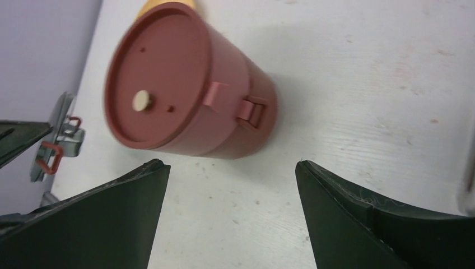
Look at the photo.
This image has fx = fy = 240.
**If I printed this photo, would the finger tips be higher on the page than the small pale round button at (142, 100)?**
no

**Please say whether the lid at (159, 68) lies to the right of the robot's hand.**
no

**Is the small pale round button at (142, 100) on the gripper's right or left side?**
left

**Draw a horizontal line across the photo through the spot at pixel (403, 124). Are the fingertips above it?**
no

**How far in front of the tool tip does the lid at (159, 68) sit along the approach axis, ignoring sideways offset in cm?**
approximately 12.3 centimeters

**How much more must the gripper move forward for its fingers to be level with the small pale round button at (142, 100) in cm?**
approximately 9.2 centimeters

